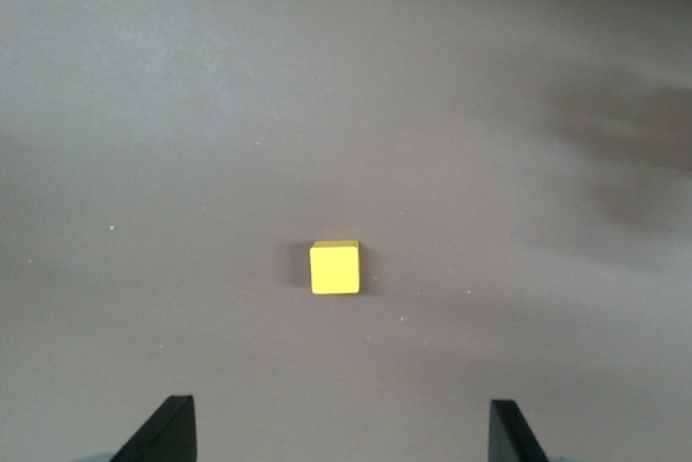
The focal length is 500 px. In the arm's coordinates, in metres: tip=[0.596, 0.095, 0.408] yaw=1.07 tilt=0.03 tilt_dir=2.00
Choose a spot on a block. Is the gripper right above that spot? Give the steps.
Block: pixel (334, 258)
Going straight down, the gripper lands at: (361, 247)
Offset right in the picture ≈ -0.028 m
Offset up in the picture ≈ -0.005 m
Picture right, in the arm's axes = (cos(yaw), sin(yaw)) = (cos(1.07), sin(1.07)) = (0.480, 0.877)
Picture up, in the arm's axes = (-sin(yaw), cos(yaw)) = (-0.877, 0.480)
Move = offset right · picture right + offset up · picture up = -0.028 · (0.480, 0.877) + (-0.005) · (-0.877, 0.480) = (-0.009, -0.027) m
Target = tip + move = (0.596, 0.095) + (-0.009, -0.027) = (0.587, 0.068) m
Length of the move = √((-0.009)² + (-0.027)²) = 0.028 m
Lined up (within 0.02 m)? 0.028 ≥ 0.02, so no
